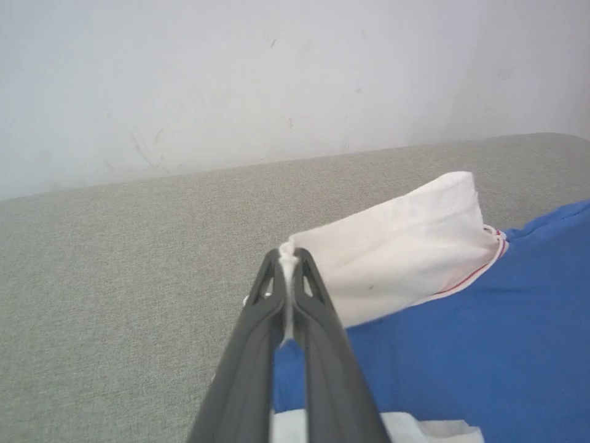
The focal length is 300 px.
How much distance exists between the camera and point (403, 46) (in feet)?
1.58

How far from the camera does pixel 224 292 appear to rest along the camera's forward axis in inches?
10.04

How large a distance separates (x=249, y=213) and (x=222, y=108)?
0.25 m

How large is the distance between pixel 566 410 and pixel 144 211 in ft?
1.31

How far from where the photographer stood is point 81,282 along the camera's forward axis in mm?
266

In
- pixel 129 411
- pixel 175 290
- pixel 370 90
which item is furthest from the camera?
pixel 370 90

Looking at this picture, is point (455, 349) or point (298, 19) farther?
point (298, 19)

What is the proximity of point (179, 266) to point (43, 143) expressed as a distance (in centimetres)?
39.0

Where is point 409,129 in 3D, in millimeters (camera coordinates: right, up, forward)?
(228, 185, 600)

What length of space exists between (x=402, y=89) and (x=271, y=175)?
0.33 metres

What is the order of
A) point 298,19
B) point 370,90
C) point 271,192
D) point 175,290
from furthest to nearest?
point 370,90 → point 298,19 → point 271,192 → point 175,290

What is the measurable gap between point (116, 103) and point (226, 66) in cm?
17.6

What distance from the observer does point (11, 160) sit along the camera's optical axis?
0.48 m

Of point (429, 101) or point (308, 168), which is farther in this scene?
point (429, 101)

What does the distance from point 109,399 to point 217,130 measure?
1.380 ft

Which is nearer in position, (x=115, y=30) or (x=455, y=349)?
(x=455, y=349)

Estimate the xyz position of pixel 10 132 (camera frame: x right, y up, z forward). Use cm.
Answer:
(-43.5, 13.6, 44.6)

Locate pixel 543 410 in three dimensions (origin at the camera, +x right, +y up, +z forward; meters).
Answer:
(0.162, -0.123, 0.190)

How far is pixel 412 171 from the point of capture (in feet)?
1.26

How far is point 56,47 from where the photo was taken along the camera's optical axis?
1.260 feet

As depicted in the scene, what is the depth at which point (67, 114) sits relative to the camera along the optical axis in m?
0.45

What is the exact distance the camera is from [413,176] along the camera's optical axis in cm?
37.6

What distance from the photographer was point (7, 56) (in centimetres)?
37.7
